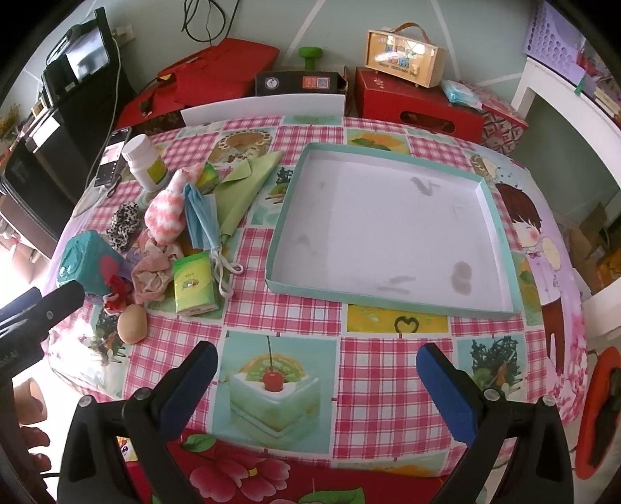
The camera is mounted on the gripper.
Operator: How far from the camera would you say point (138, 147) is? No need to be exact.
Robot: The depth is 0.25 m.
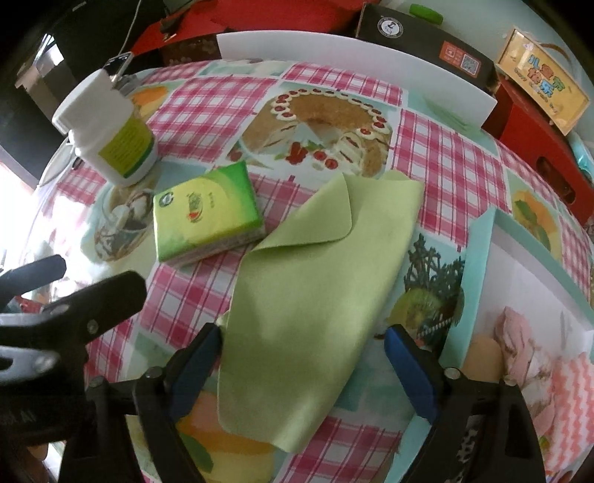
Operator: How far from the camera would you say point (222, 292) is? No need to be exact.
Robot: The depth is 0.12 m.
